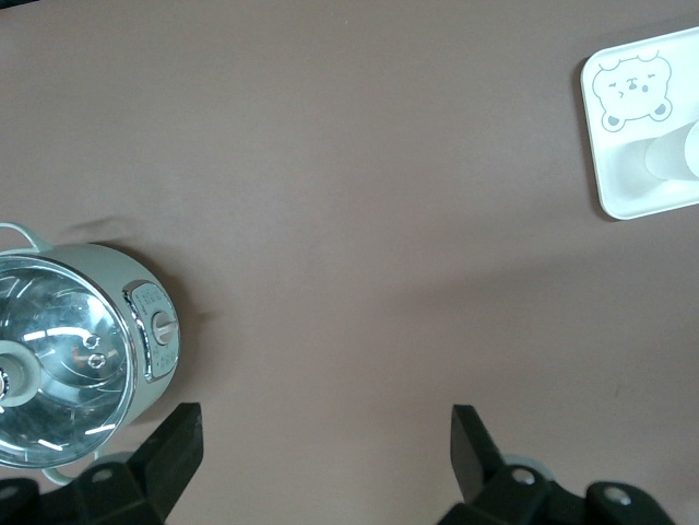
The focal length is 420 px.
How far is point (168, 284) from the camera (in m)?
0.58
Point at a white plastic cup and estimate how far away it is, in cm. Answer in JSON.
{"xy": [673, 152], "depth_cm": 51.1}
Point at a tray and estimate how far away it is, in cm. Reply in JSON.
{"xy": [639, 84], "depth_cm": 55.1}
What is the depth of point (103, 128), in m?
0.56
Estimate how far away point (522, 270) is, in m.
0.58
